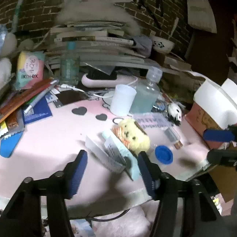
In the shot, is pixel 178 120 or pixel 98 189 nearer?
pixel 98 189

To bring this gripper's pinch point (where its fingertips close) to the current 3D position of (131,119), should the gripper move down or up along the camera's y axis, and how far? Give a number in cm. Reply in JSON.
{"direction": "up", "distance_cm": 4.0}

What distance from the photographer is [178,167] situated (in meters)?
0.16

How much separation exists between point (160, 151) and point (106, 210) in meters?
0.10

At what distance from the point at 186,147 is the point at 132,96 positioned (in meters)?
0.16

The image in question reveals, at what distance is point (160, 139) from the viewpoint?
0.20m

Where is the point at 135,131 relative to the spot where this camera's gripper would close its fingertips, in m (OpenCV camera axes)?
(0.033, -0.024, 0.026)

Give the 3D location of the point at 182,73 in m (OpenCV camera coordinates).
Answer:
(0.253, -0.179, 0.368)

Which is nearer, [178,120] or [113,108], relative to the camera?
[113,108]

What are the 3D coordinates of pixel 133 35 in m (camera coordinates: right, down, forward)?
(0.068, -0.352, 0.379)

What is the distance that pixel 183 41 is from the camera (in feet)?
1.98

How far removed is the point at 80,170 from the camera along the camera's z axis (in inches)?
3.51

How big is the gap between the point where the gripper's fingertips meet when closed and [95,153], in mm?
21

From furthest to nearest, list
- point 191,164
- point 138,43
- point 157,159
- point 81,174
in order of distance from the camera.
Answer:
1. point 138,43
2. point 191,164
3. point 157,159
4. point 81,174

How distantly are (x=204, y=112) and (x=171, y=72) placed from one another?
7.64 inches

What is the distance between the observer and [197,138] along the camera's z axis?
9.45 inches

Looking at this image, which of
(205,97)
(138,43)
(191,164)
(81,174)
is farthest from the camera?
(138,43)

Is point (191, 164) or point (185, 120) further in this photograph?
point (185, 120)

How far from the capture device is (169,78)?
0.46 m

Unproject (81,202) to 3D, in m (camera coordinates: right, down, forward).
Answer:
(-0.037, 0.087, 0.088)

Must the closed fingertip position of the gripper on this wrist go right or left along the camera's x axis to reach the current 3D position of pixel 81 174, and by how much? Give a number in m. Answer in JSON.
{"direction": "left", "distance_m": 0.025}

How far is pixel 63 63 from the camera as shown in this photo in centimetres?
22.2

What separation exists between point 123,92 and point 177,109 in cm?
16.2

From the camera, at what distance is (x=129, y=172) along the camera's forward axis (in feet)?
0.42

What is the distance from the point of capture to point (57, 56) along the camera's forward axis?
0.794 ft

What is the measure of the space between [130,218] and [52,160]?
0.27 m

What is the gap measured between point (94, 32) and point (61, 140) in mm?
323
